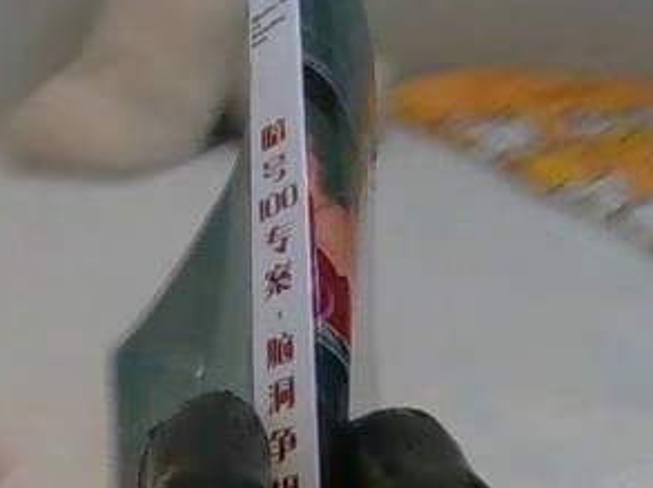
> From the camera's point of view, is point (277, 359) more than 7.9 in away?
No.
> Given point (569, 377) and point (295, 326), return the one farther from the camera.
Point (569, 377).
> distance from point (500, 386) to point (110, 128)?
22.7 in.
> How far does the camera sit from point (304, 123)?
4.5 in.
